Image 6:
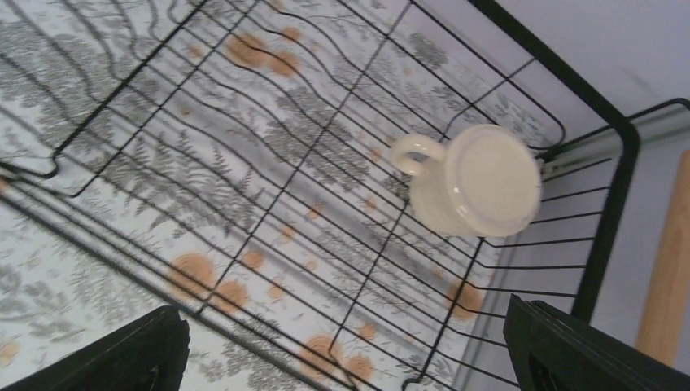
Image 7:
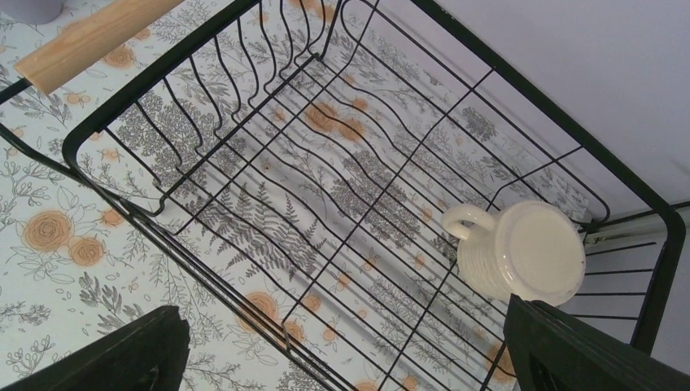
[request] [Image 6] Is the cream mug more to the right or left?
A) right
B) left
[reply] A
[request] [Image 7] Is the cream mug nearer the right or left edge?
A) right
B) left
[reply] A
